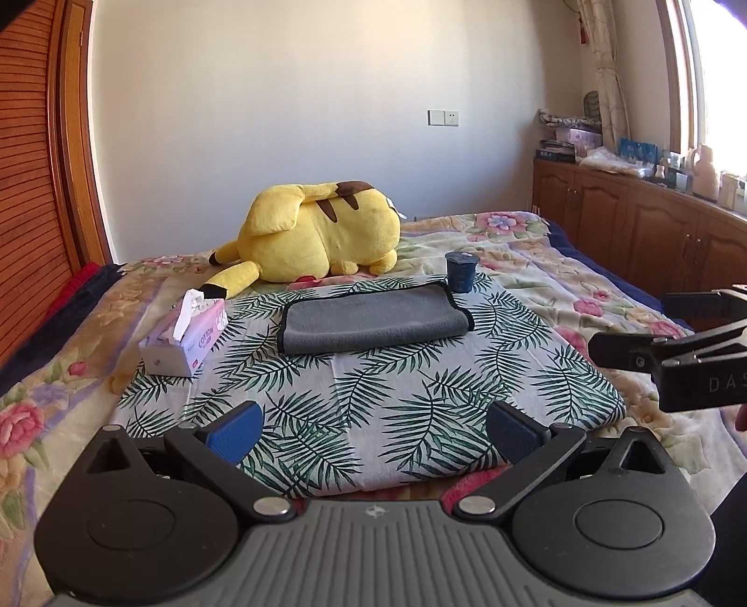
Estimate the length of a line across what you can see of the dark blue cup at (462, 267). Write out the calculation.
Physical size ≈ 7.9 cm
Opposite edges: (462, 251), (462, 292)
Apparent size = 292 - 251 = 41 px
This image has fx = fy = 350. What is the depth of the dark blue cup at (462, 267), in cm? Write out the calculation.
Depth = focal length * physical size / apparent size = 350 * 7.9 / 41 = 67.4 cm
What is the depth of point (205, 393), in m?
0.41
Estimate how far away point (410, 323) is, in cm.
52.1
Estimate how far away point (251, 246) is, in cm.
71.5
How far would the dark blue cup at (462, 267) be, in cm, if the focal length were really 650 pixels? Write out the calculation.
Depth = focal length * physical size / apparent size = 650 * 7.9 / 41 = 125.2 cm
